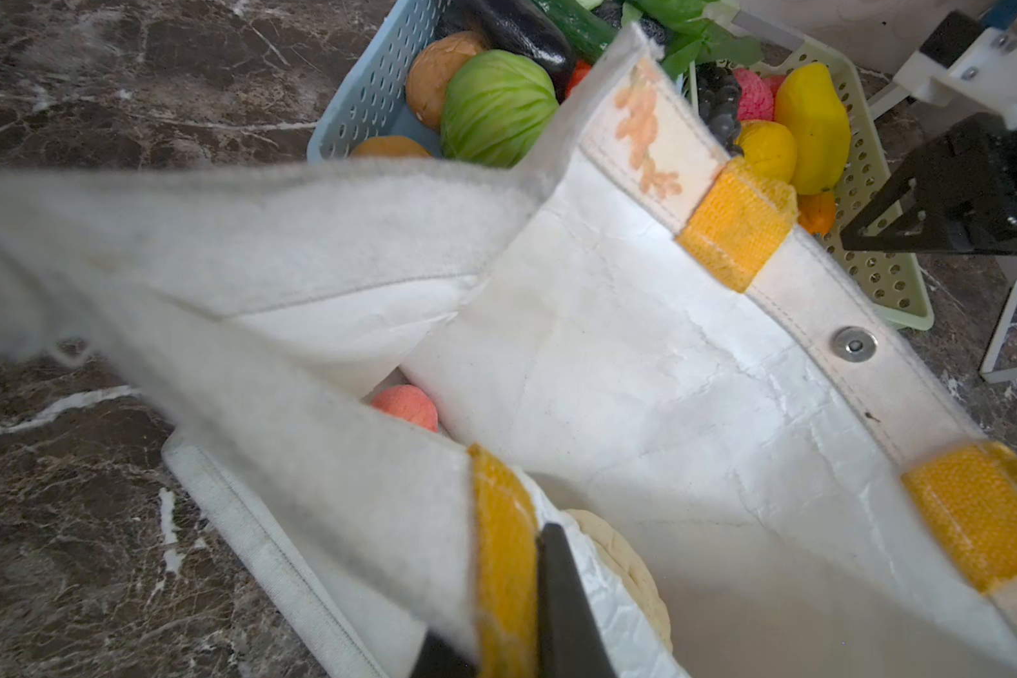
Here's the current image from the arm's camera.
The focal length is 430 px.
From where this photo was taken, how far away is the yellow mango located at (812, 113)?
Around 392 millimetres.
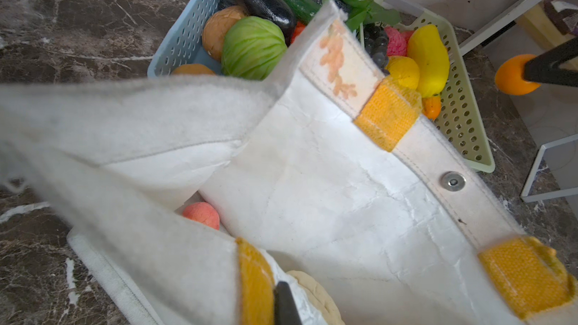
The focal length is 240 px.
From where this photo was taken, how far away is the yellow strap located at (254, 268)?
Around 80 millimetres.
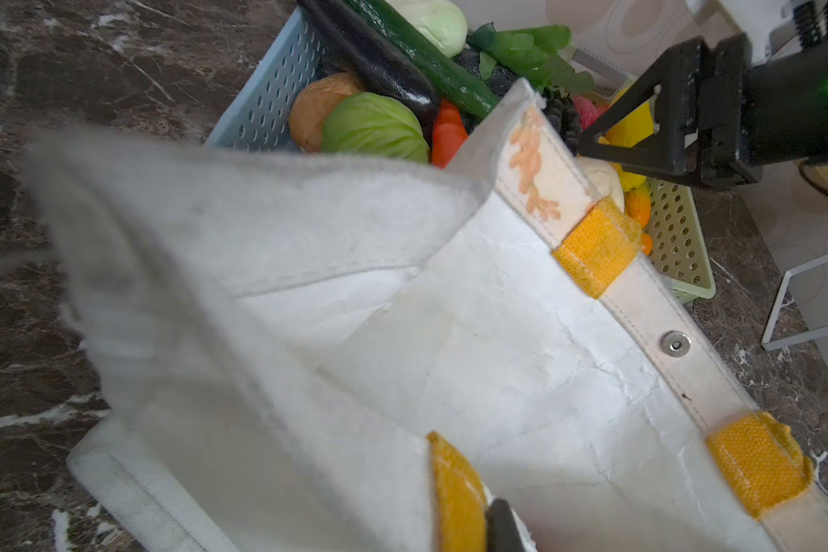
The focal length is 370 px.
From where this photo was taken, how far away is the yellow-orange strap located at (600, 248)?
Around 169 millimetres.
